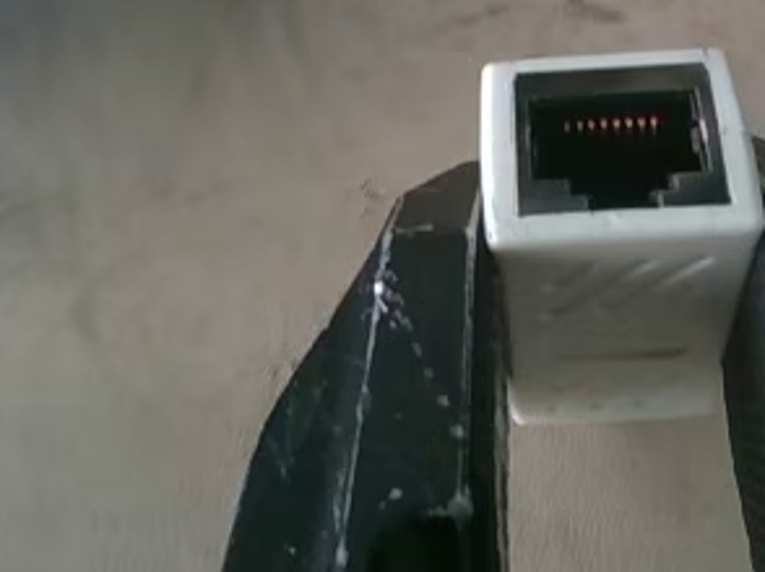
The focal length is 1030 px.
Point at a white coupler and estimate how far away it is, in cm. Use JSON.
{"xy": [617, 214], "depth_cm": 8.1}
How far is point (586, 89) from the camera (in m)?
0.091
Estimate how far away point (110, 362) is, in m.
0.108
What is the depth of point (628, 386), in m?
0.097
